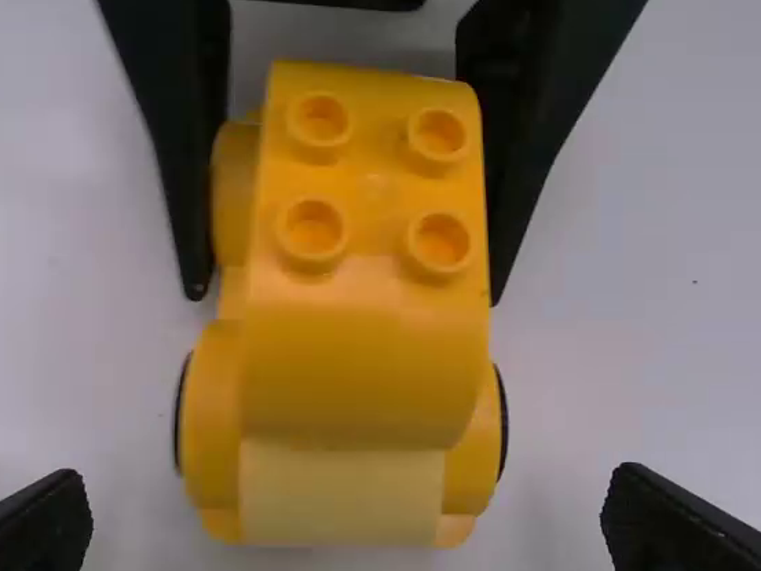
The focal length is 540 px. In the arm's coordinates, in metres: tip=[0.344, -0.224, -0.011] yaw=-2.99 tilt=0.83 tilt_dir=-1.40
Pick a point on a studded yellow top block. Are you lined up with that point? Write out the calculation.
Studded yellow top block: pixel (339, 403)
Where the gripper would land, going straight down: (348, 497)
Error right in the picture ≈ 0.000 m
Error up in the picture ≈ 0.011 m
Picture right, in the arm's axes = (cos(yaw), sin(yaw)) = (cos(-2.99), sin(-2.99)) = (-0.989, -0.151)
Picture up, in the arm's axes = (-sin(yaw), cos(yaw)) = (0.151, -0.989)
Move = error right × picture right + error up × picture up = 0.000 × (-0.989, -0.151) + 0.011 × (0.151, -0.989) = (0.002, -0.011) m
Target = tip + move = (0.344, -0.224) + (0.002, -0.011) = (0.346, -0.235) m
Distance to move = √(0.002² + (-0.011)²) = 0.011 m
Lined up (within 0.02 m)? 0.011 < 0.02, so yes
